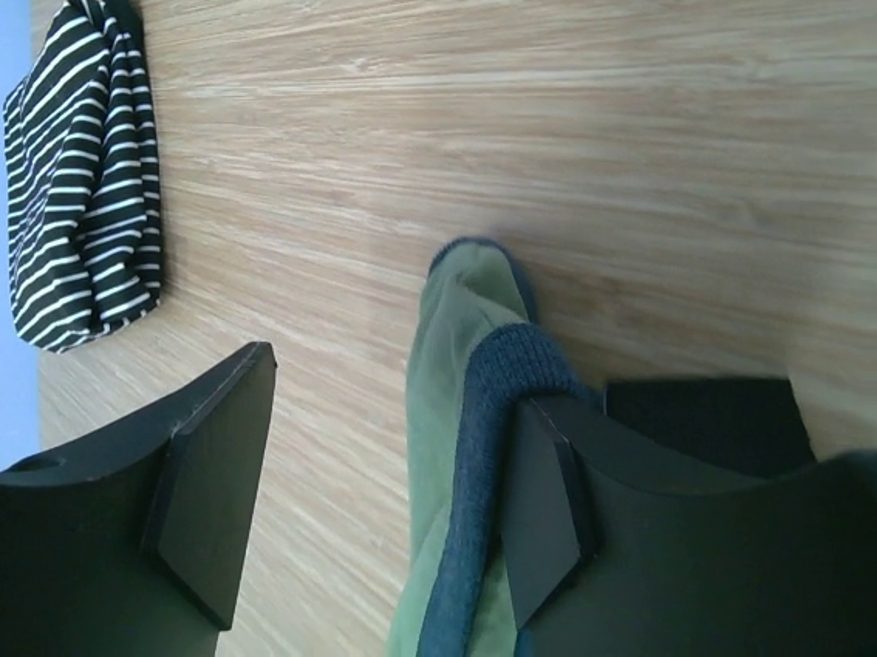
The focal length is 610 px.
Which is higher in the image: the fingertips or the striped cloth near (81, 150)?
the striped cloth near (81, 150)
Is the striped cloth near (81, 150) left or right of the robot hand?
left
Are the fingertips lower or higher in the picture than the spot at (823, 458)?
higher
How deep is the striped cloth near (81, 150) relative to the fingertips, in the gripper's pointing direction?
around 16.3 cm
